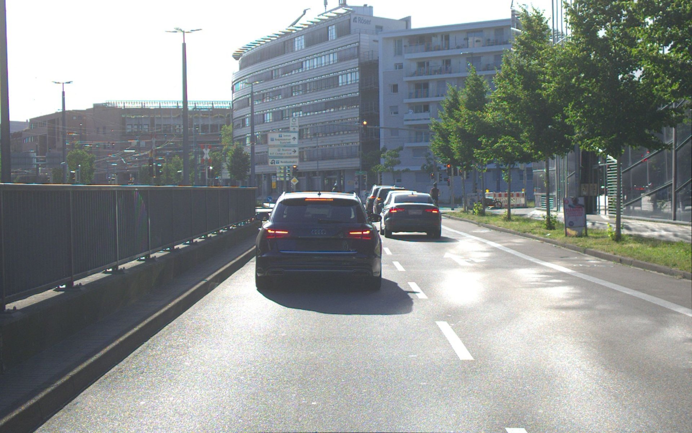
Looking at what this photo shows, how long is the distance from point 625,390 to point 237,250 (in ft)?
45.8

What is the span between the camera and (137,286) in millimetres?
14139

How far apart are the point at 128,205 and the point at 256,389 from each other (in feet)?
20.9

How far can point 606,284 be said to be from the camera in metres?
17.7

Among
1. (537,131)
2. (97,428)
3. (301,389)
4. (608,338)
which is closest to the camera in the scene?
(97,428)

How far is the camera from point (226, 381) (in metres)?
9.06

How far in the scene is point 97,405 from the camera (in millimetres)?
8122

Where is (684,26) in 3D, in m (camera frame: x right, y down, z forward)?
(5.97, -3.23, 21.65)

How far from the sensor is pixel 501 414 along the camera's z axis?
26.5 ft

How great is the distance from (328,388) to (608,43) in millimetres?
24578

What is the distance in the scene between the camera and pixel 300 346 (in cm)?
1080

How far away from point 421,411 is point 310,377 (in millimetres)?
1499

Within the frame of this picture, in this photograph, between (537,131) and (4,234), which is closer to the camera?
(4,234)

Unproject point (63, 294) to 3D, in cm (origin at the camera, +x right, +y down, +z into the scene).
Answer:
(-241, 71, 1061)

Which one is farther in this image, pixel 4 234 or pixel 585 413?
pixel 4 234

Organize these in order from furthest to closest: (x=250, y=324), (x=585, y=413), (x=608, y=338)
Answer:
(x=250, y=324)
(x=608, y=338)
(x=585, y=413)

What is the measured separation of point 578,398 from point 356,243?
8438 millimetres

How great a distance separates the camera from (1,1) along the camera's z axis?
4083cm

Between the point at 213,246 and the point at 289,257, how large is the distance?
5.37 meters

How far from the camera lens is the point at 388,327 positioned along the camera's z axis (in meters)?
12.4

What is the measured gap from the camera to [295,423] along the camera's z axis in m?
7.57

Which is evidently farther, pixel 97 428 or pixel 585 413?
pixel 585 413

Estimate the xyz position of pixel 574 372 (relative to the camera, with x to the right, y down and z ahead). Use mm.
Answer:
(1812, 1248, 9694)
